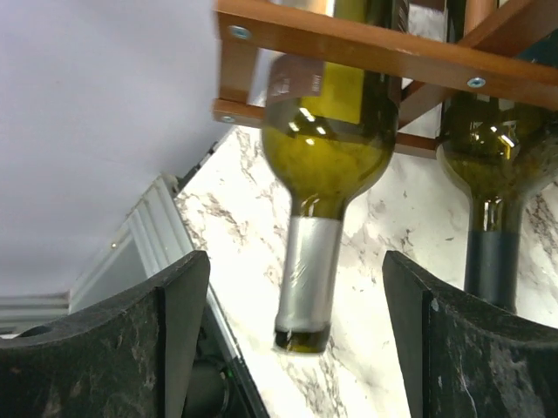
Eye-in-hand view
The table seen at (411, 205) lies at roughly 12.7in from the camera.
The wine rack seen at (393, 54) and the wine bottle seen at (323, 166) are 2.3in apart.
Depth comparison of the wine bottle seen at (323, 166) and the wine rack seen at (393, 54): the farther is the wine bottle.
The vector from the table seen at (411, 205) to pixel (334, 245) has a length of 6.4in.
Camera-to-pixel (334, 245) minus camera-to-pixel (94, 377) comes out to 4.6in.
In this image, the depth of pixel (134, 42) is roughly 15.6in.
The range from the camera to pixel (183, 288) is 4.8in.
